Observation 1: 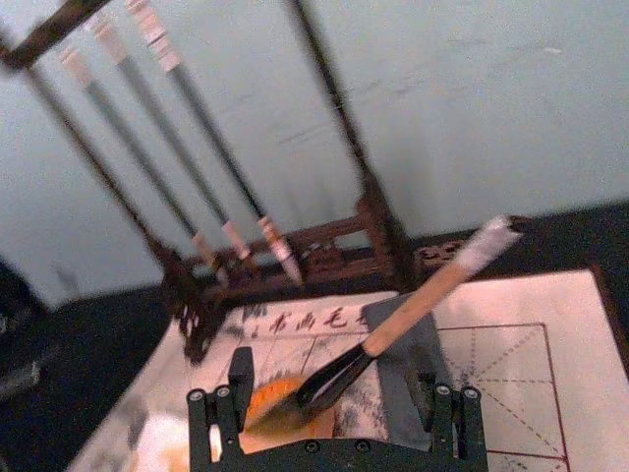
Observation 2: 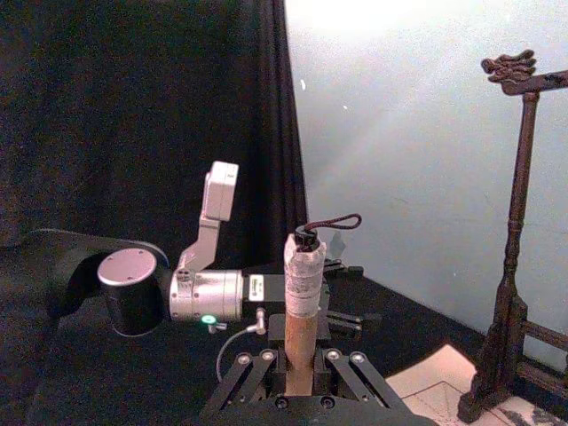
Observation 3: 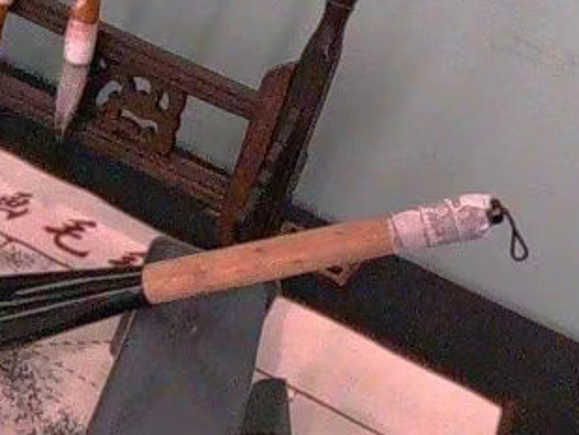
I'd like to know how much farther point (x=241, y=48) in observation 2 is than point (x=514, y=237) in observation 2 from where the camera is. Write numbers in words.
Five hundred seventy-three millimetres
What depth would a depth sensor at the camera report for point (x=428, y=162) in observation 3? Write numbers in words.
Four hundred twenty-six millimetres
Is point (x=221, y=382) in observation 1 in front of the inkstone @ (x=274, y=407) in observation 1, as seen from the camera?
No
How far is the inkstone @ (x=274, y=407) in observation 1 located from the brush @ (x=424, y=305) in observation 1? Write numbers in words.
One hundred forty-three millimetres
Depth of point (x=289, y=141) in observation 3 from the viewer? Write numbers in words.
Three hundred eleven millimetres
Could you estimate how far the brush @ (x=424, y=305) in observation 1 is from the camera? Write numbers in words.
Two hundred twenty millimetres
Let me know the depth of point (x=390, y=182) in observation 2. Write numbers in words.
Six hundred seventy-nine millimetres
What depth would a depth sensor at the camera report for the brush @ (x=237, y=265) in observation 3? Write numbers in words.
Two hundred forty-one millimetres
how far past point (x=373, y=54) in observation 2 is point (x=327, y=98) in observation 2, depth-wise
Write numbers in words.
One hundred fifty-seven millimetres
